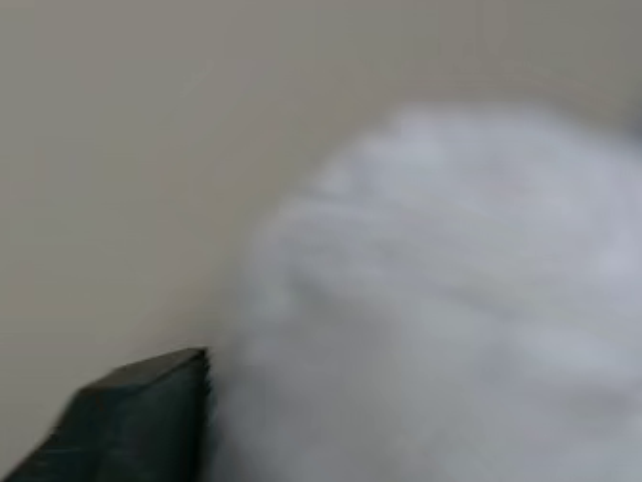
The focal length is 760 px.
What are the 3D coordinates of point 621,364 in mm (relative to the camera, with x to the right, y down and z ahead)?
(30, 12, 73)

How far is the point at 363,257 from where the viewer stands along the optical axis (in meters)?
0.084

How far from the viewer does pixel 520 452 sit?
7.0cm

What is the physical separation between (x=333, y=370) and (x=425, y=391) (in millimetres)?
10

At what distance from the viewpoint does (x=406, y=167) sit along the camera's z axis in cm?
9.4

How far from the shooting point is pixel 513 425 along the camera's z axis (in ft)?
0.232

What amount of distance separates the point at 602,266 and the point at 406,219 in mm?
22

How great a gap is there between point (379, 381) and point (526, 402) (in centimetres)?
1.5

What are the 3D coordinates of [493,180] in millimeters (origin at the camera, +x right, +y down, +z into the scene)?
(21, -7, 89)

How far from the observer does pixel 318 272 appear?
0.087m

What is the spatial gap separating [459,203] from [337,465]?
3.3 centimetres

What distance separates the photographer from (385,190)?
0.091 metres

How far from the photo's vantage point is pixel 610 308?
0.077 m

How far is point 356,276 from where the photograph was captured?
83 mm

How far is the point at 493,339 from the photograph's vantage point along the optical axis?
0.074 meters

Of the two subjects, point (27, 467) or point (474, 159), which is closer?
point (27, 467)

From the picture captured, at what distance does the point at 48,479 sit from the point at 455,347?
39 millimetres

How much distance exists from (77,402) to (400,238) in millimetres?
37

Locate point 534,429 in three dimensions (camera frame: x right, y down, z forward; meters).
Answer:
(0.020, 0.018, 0.070)
